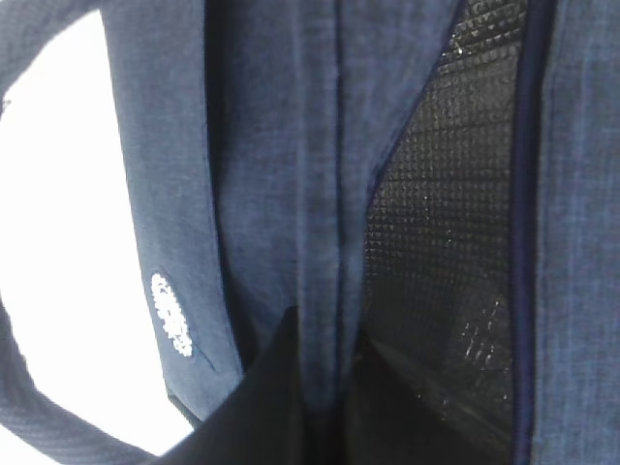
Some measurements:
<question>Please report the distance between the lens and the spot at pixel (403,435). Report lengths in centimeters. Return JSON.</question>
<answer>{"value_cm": 6.7}</answer>
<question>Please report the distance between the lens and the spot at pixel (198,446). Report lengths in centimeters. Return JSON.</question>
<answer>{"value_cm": 6.5}</answer>
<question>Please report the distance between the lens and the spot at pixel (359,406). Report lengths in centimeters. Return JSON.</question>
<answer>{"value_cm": 7.6}</answer>
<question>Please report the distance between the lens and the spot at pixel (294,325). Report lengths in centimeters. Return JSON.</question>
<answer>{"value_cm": 10.6}</answer>
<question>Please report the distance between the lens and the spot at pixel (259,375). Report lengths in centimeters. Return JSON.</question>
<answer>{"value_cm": 8.6}</answer>
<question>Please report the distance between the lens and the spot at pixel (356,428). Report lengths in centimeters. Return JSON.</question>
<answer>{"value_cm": 6.9}</answer>
